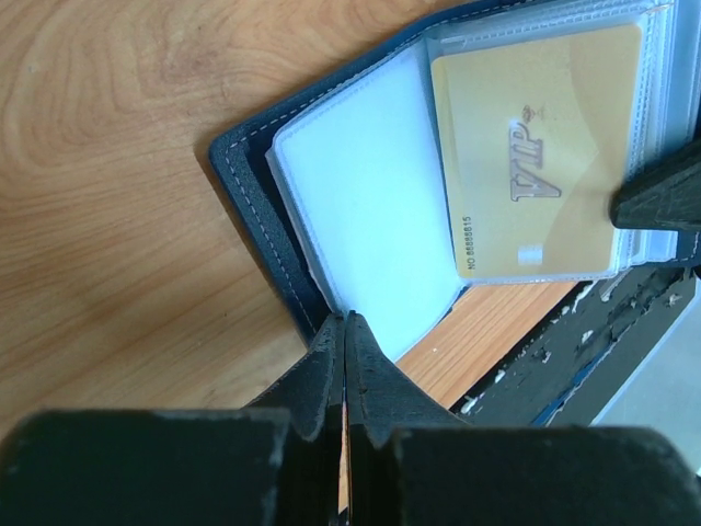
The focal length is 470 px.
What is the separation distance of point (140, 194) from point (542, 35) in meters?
0.115

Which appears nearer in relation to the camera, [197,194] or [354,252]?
[197,194]

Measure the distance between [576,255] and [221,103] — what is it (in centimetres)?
12.9

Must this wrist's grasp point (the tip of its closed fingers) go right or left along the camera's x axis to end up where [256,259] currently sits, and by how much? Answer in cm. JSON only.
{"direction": "left", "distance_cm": 2.5}

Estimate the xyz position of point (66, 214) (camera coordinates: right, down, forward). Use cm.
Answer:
(-6.2, -1.1, 10.2)

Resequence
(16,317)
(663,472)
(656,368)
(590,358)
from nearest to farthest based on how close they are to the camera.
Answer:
(663,472) → (16,317) → (590,358) → (656,368)

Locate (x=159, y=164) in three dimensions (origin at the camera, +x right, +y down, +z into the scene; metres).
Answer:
(-0.045, -0.023, 0.111)

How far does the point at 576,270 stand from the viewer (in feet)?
0.561

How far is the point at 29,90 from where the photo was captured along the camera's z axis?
9.2 centimetres

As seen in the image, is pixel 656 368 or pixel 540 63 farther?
pixel 656 368

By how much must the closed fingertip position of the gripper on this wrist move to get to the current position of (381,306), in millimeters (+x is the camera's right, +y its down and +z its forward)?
(12, -5, 9)

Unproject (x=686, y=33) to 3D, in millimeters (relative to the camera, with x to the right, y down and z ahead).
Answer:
(91, -62, 127)

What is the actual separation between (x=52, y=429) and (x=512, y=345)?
229 mm

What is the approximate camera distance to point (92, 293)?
110 mm

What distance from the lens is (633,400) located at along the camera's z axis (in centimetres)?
37.2

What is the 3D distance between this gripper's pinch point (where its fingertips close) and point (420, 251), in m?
0.037

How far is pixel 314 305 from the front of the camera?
0.474ft

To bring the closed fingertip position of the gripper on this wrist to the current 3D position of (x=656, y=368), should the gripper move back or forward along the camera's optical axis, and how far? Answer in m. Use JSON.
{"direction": "forward", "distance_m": 0.236}

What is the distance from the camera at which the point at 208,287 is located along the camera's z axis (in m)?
0.128

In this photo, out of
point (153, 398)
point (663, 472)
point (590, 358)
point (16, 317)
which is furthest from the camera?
point (590, 358)

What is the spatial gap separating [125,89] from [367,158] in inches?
2.55

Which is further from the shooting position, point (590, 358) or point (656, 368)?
point (656, 368)

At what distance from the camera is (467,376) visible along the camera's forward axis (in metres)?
0.219

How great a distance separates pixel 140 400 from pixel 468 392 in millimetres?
153

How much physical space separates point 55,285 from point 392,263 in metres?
0.095

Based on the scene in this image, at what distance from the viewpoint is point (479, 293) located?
8.08 inches

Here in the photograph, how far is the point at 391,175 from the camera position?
0.146m
